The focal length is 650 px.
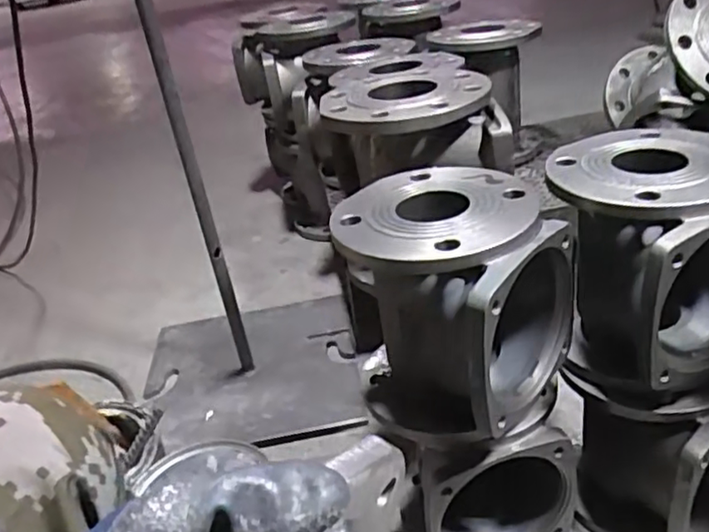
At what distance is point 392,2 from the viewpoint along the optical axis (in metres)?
1.146

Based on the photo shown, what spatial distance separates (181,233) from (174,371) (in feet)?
1.760

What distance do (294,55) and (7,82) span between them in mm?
1271

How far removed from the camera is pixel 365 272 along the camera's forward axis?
0.779 meters

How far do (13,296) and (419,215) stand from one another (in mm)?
1255

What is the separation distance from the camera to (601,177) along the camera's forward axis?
1.820ft

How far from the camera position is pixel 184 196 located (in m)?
1.617

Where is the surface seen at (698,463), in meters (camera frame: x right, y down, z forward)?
(0.300, 0.172, 0.553)

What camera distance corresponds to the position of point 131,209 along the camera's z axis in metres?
1.783

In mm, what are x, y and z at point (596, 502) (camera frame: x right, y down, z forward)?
(279, 273, 736)

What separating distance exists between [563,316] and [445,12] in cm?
68.9

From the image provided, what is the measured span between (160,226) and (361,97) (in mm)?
1050

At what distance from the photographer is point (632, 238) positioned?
53.9 cm

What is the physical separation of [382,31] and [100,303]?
0.820m

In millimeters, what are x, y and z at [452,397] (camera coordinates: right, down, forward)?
(88, 118, 574)

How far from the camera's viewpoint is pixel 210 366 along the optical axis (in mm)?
1045

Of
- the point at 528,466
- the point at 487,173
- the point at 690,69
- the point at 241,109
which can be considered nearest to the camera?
the point at 487,173

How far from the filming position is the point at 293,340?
108.1 centimetres

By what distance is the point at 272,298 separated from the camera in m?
1.262

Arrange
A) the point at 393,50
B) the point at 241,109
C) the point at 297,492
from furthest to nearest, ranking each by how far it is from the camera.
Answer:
the point at 241,109 > the point at 393,50 > the point at 297,492

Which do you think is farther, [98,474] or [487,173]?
[487,173]

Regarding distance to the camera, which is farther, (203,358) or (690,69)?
(203,358)

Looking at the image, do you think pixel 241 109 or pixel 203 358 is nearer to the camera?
pixel 203 358
